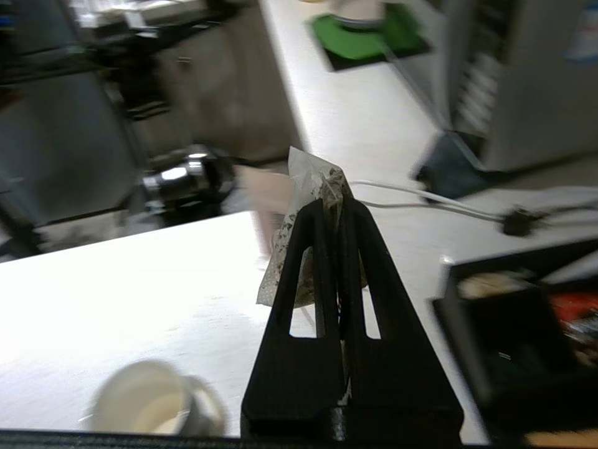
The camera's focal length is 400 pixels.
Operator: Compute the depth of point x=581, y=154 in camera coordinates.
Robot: 57.3 cm.
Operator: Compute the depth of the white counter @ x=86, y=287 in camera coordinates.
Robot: 55.3 cm.
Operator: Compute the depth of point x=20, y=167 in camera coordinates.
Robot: 158.3 cm.
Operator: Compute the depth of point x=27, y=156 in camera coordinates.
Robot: 155.8 cm.
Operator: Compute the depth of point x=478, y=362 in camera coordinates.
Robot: 33.7 cm.
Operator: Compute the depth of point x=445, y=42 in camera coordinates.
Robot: 50.6 cm.
